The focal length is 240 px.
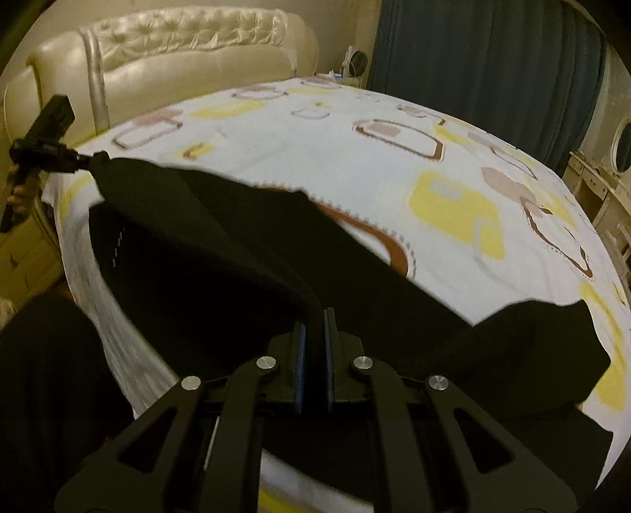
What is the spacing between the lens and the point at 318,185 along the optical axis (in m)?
0.353

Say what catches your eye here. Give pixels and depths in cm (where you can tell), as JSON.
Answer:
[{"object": "sheet", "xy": [355, 166], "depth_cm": 41.4}, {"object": "pants", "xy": [217, 276]}]

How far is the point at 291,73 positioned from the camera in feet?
4.307

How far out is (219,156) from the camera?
1.374 feet

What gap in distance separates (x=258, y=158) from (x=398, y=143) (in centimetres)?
35.4

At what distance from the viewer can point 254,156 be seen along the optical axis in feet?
1.369

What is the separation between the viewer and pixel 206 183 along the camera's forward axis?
0.943 ft

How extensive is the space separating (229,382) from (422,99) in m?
3.021

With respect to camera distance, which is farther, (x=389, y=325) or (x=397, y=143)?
(x=397, y=143)

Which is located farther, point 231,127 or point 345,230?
point 231,127

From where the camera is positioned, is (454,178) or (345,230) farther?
(454,178)

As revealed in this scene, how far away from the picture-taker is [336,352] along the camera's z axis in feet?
0.290

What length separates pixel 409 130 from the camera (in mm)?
649

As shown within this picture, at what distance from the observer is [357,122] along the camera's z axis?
636mm

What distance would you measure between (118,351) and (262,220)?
0.223 metres

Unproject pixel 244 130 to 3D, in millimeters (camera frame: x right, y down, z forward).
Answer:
(-180, -314, 534)

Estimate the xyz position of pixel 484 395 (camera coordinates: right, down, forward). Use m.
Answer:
(0.148, 0.124, 0.148)

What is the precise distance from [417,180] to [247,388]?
0.436 metres
